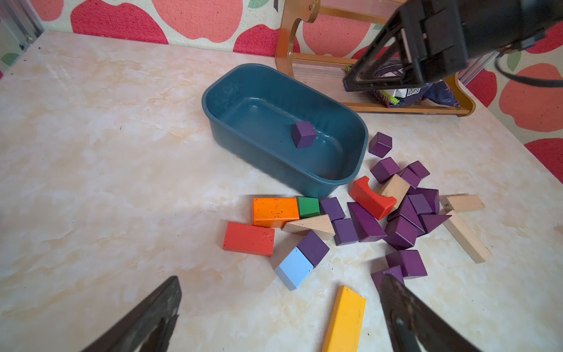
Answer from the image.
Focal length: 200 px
**If the camera swivels sideways, in which direction, right or left, is the red slab seen at column 378, row 204 lost before it is ever centred? Format: JSON**
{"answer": "left"}

**Adding atmospheric haze in post, where far objects fade toward gray, which of the purple cube seen at column 303, row 135 or the light-blue block seen at column 294, row 269 would fade more toward gray? Format: JSON**
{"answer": "the purple cube"}

**Scanning this photo from bottom to top, which of the purple cube seen at column 303, row 135 or the orange block seen at column 274, row 211 do you reach last? Format: JSON**
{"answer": "the purple cube"}

**Sweeping your eyes right to left across the picture, which one do you see second, the red slab seen at column 378, row 204 or the orange block seen at column 274, row 211? Format: JSON**
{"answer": "the orange block"}

**If the screen darkens row by row starting at the top, which of the red slab seen at column 378, row 204 or the light-blue block seen at column 294, row 269 goes dark first? Format: JSON**
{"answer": "the red slab"}

